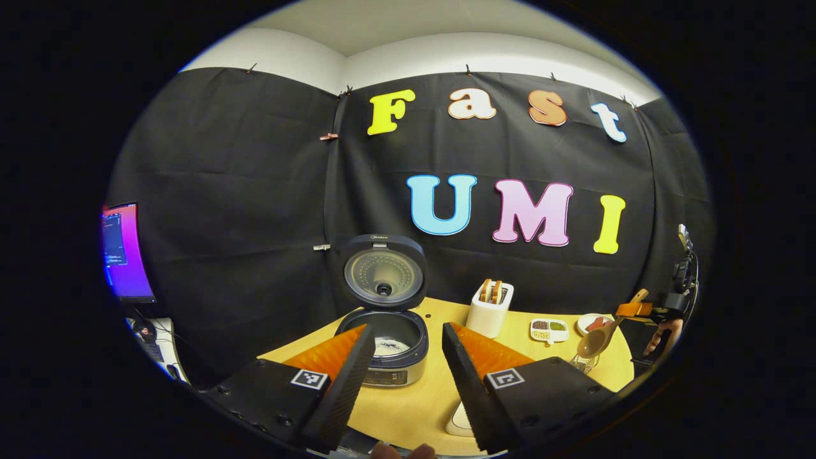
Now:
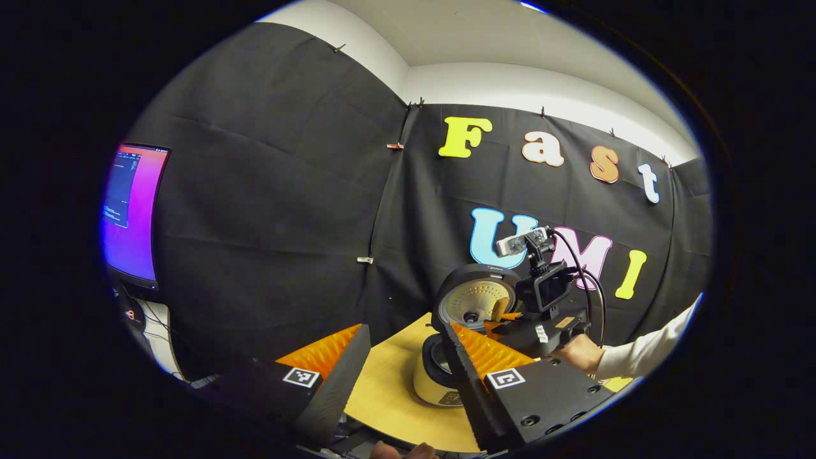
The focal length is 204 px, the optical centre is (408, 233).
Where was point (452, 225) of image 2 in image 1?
[392, 198]
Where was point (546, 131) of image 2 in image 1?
[472, 86]
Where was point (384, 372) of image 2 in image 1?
hidden
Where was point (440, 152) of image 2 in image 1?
[368, 131]
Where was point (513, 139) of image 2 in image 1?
[438, 102]
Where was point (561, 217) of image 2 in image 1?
[503, 169]
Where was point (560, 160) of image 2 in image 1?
[491, 112]
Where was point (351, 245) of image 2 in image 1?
[305, 237]
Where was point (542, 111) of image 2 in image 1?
[466, 69]
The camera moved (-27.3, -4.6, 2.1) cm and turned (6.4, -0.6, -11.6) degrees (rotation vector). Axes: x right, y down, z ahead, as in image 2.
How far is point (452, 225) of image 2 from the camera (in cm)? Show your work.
Same point in image 1: (392, 198)
Lens distortion: small
With the camera's turn undone = (392, 198) rotated by (-6.4, 0.6, 11.6) degrees = (399, 219)
Parallax in x = 399 - 452 = -53 px
Pixels from centre = 399 - 408 = -9 px
Depth = (focal length * move right - pixels from centre * move ahead) / parallax = (204 * (-27.3) - (-9) * 2.1) / (-53) = (-5569.2 - (-18.9)) / (-53) = -5550.3 / (-53) = 104.7 cm
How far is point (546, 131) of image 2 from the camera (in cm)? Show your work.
Same point in image 1: (472, 86)
Lens distortion: too large to triangulate
Estimated depth ≈ 81.2 cm
